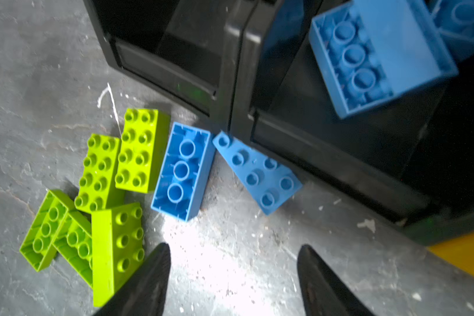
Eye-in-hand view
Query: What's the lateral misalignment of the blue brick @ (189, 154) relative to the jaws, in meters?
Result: 0.03 meters to the left
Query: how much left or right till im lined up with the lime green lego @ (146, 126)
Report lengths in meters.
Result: 0.07 meters to the left
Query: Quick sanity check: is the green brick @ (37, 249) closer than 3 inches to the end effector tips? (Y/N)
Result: N
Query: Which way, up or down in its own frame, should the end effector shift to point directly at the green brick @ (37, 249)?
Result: down
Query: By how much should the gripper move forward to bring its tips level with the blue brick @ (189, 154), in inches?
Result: around 3 inches
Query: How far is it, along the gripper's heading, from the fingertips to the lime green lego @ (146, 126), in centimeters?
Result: around 9 centimeters
